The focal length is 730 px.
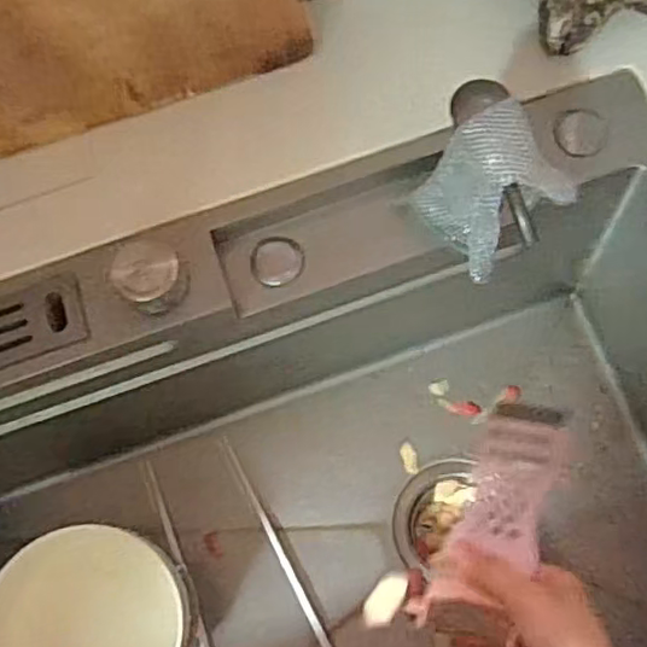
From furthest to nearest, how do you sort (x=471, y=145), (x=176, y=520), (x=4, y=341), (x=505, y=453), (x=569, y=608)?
(x=176, y=520) → (x=4, y=341) → (x=505, y=453) → (x=471, y=145) → (x=569, y=608)

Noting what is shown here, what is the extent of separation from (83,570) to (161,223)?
286 mm

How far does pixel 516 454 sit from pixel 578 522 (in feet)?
0.625

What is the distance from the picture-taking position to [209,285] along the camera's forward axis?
52.6 cm

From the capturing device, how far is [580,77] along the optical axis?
0.536 m

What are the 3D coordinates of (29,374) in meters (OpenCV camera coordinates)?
(-0.195, 0.036, 0.512)

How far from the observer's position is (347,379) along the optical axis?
2.231 feet

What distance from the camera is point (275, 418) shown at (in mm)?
678

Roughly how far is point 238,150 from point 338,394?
0.763ft

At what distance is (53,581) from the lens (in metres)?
0.589

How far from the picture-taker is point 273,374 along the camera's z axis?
678mm

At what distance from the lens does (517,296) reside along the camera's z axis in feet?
2.243

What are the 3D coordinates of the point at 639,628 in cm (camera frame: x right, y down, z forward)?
(26.3, 25.5, 57.8)

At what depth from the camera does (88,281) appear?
52.4 cm

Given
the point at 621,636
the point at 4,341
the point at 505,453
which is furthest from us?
the point at 621,636

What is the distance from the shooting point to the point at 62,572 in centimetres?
59.2

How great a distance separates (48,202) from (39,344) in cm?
10.6

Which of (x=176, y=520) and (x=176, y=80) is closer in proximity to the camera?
(x=176, y=80)

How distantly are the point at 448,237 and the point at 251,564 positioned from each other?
1.089ft

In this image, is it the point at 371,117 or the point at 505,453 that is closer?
the point at 505,453

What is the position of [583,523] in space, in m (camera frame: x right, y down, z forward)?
(0.225, 0.174, 0.608)

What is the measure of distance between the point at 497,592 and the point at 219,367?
365 mm

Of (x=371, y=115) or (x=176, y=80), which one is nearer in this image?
(x=176, y=80)
